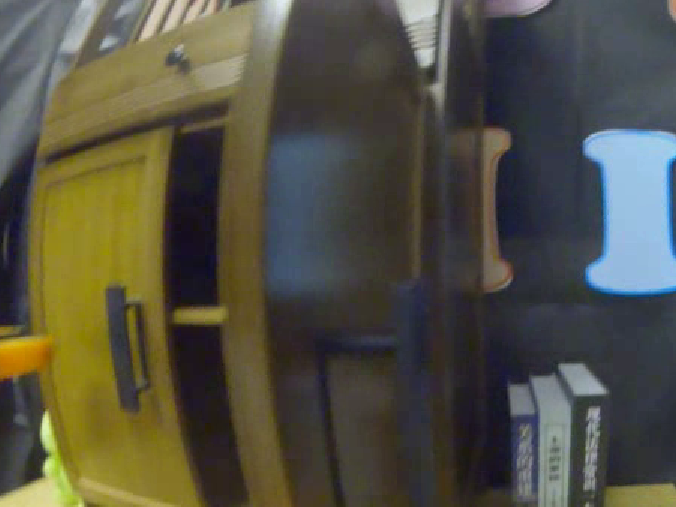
[request] How far is point 541,348 from where the picture was taken?
A: 67.9 centimetres
B: 39.7 centimetres
[reply] A
[request] How far is point 167,345 from where the picture was taken?
A: 483.6 centimetres
B: 103.6 centimetres
C: 223.8 centimetres
D: 48.0 centimetres
[reply] D
[request] How far is point 481,123 from where the picture was taken?
A: 45.3 centimetres
B: 120.6 centimetres
C: 73.9 centimetres
D: 196.8 centimetres
[reply] C
[request] How far is point 654,324 from where the picture was taken?
A: 14.9 centimetres
B: 38.2 centimetres
C: 61.1 centimetres
D: 23.9 centimetres
[reply] C
[request] How far is point 624,200 from where the picture was taken?
A: 134.7 centimetres
B: 281.7 centimetres
C: 589.2 centimetres
D: 64.4 centimetres
[reply] D
[request] How far is point 609,108 from where the picture was taken?
A: 67.2 centimetres
B: 30.8 centimetres
[reply] A
